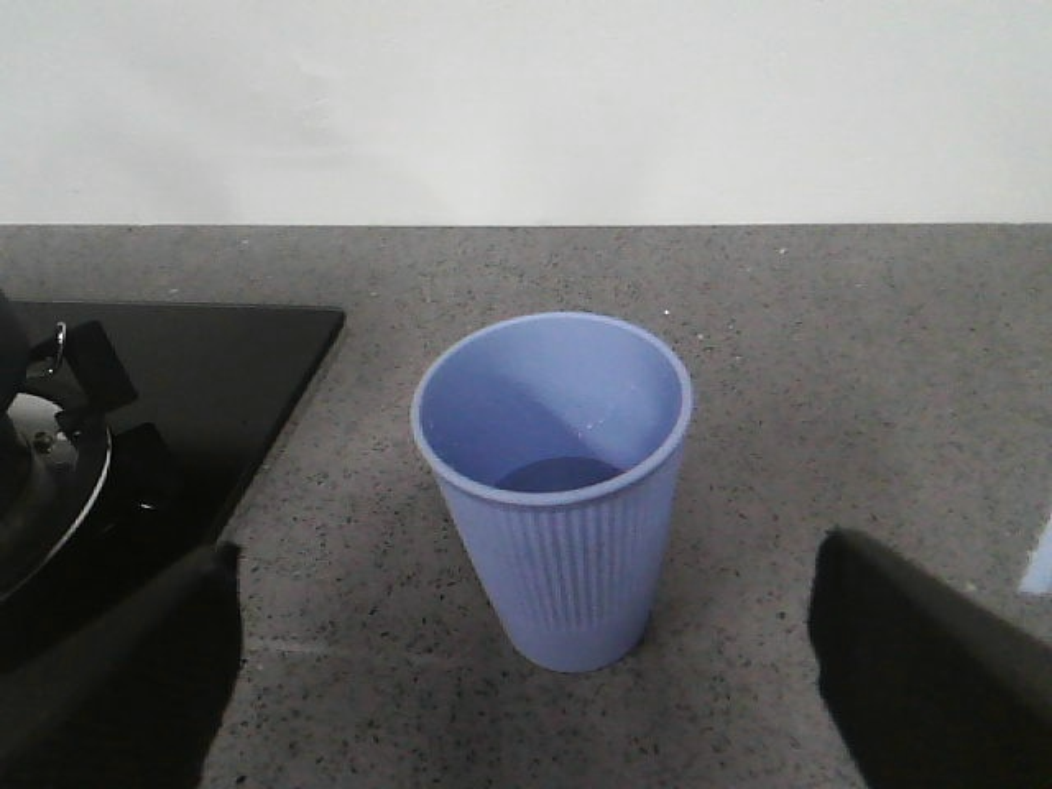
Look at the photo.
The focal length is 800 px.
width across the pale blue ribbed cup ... 7.2 centimeters.
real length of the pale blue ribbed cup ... 11.2 centimeters.
